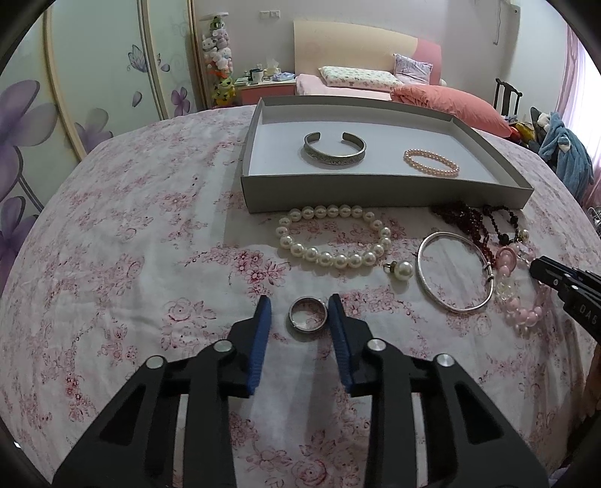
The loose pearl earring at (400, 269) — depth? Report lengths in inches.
5 inches
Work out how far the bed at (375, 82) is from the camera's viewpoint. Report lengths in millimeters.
1409 millimeters
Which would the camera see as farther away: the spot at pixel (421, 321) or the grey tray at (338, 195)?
the grey tray at (338, 195)
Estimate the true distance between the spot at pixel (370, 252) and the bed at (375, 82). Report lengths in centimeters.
187 centimeters
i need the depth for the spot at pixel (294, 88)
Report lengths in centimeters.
157 centimeters
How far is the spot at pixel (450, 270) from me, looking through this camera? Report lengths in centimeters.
14 centimeters
